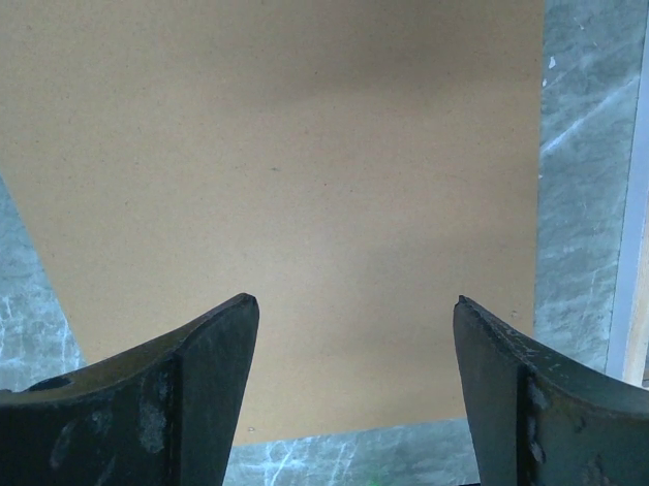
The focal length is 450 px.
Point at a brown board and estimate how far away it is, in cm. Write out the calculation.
Pixel: (274, 150)
Edges: (24, 221), (534, 221)
Size in the image = 534 − 24 = 510 px
Physical size ≈ 30.9 cm
Distance from the camera = focal length × physical size / size in the image = 450 × 30.9 / 510 = 27.3 cm
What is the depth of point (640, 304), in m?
0.286
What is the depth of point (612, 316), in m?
0.312
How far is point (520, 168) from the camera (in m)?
0.265
